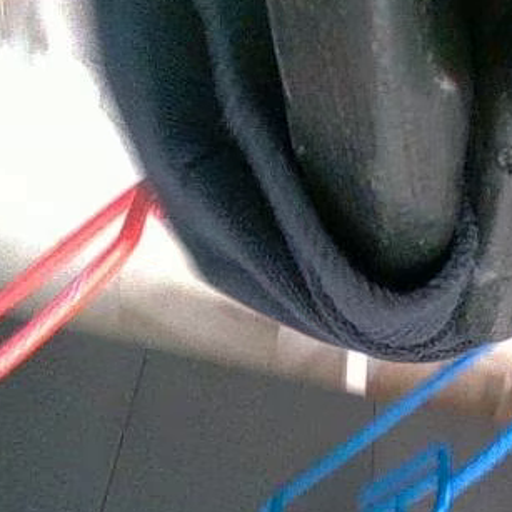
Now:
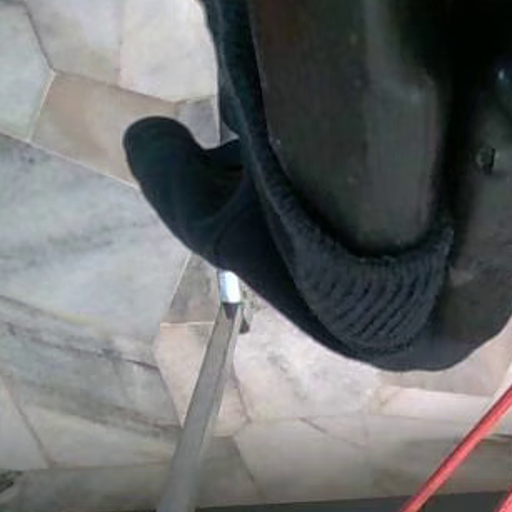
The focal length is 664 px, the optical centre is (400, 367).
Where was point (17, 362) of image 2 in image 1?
out of view
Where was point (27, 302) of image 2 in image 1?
out of view
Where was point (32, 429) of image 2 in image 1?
out of view
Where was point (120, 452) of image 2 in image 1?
out of view
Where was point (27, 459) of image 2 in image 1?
out of view
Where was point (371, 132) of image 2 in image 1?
moved
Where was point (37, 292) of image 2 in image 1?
out of view
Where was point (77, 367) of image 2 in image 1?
out of view
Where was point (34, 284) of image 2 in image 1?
out of view
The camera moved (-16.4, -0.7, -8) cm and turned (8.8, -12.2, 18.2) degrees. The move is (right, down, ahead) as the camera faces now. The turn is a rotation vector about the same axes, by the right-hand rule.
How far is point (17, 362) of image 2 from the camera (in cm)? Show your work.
In image 1: out of view, so can't triangulate
Estimated depth ≈ 106.0 cm
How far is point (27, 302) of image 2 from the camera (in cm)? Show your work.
In image 1: out of view, so can't triangulate
Estimated depth ≈ 99.4 cm
